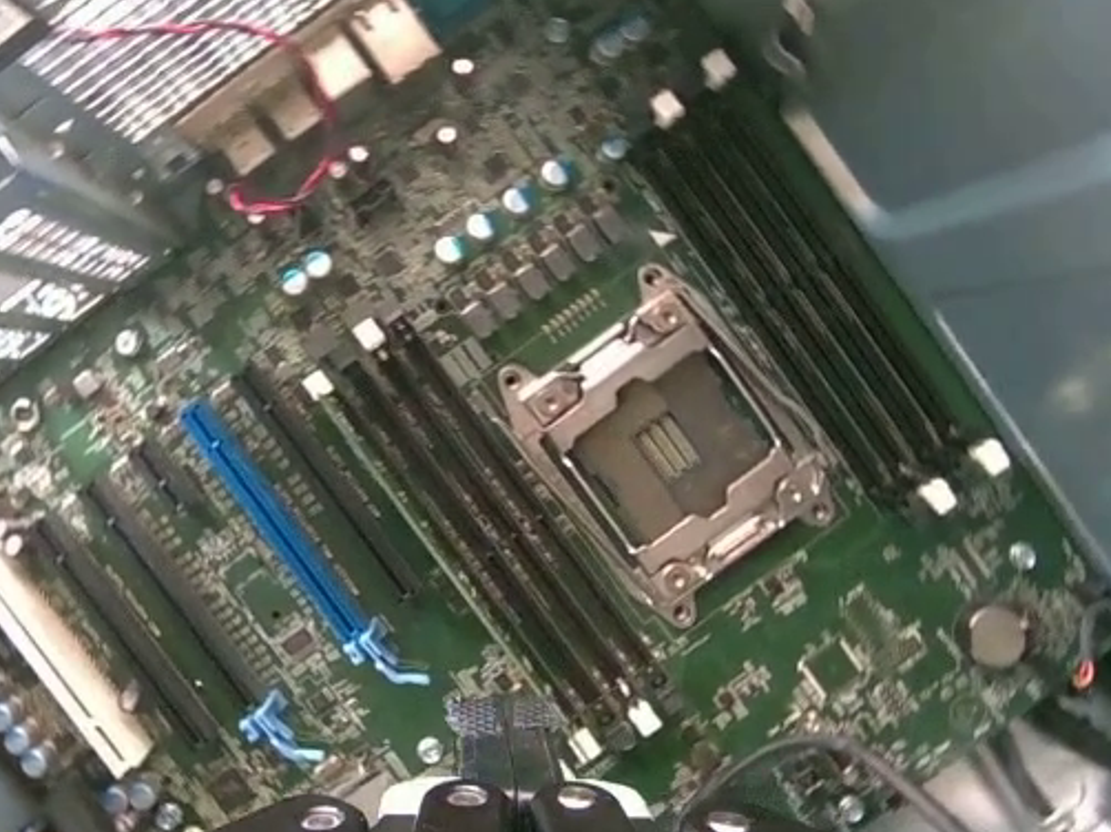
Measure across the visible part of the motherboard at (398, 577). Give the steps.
Actual span: about 31.3 cm
Opposite edges: (93, 796), (863, 245)
Span in pixels = sqrt((863 - 93)^2 + (796 - 245)^2) = 947 px
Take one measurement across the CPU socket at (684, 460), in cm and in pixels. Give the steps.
Actual span: about 8.4 cm
Opposite edges: (597, 341), (750, 550)
Span in pixels = sqrt((750 - 597)^2 + (550 - 341)^2) = 259 px
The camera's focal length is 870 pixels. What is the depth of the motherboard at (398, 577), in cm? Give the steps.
Distance from the camera = focal length * actual span / span in pixels = 870 * 31.3 / 947 = 28.8 cm
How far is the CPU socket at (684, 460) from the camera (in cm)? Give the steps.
Distance from the camera = focal length * actual span / span in pixels = 870 * 8.4 / 259 = 28.2 cm
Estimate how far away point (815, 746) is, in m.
0.276
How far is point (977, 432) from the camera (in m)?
0.282
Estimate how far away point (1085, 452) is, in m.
0.256
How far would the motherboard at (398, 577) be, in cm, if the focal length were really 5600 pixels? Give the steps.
Distance from the camera = focal length * actual span / span in pixels = 5600 * 31.3 / 947 = 185.1 cm
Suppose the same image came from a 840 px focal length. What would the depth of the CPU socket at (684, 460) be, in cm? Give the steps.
Distance from the camera = focal length * actual span / span in pixels = 840 * 8.4 / 259 = 27.2 cm
